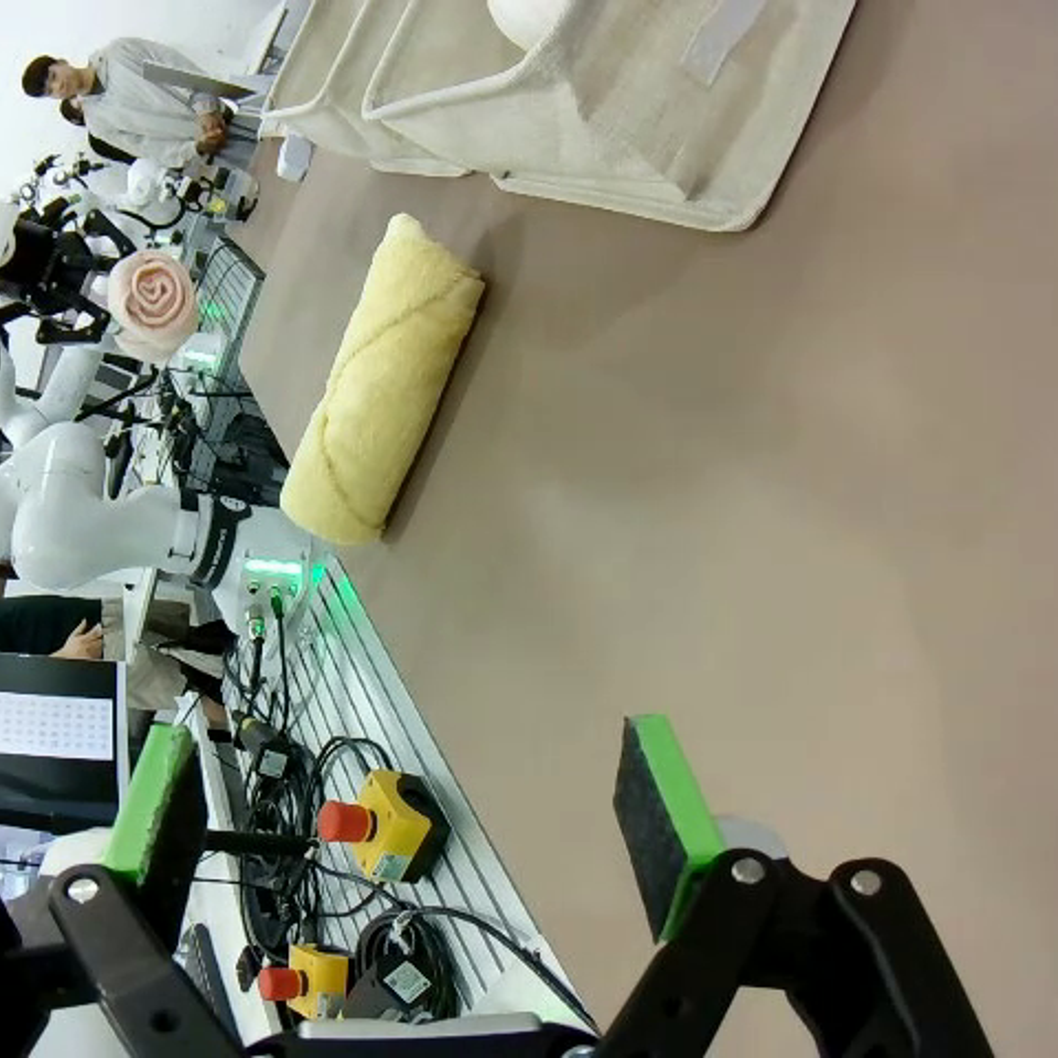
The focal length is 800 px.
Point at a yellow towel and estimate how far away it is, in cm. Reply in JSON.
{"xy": [366, 428], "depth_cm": 53.1}
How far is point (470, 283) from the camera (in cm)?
51.2
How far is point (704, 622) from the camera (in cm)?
30.9
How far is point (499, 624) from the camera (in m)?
0.434
